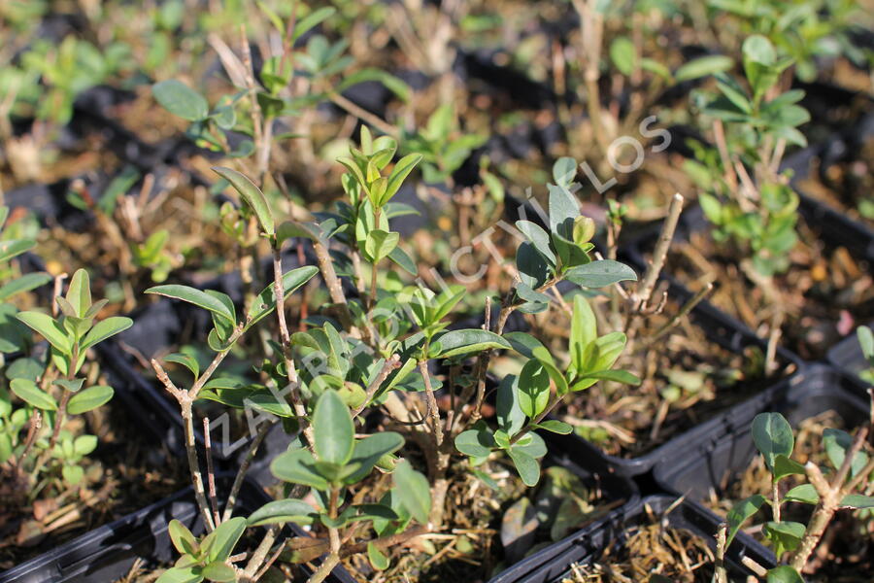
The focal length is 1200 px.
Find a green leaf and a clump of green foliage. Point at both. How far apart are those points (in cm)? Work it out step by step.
Green leaf: pixel (194, 299), depth ≈ 37.3 cm
Clump of green foliage: pixel (752, 159), depth ≈ 51.8 cm
Gap across the image ≈ 22.0 cm
Depth gap = 51.8 - 37.3 = 14.5 cm
Distance = √(gap across the image² + depth gap²) = √(22.0² + 14.5²) = 26.3 cm
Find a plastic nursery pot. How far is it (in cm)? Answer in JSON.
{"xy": [719, 337], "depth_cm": 52.8}
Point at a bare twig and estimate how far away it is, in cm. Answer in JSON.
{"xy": [188, 442], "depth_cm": 38.0}
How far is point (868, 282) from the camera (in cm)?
58.0
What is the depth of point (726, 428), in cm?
47.2
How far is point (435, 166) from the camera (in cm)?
52.7
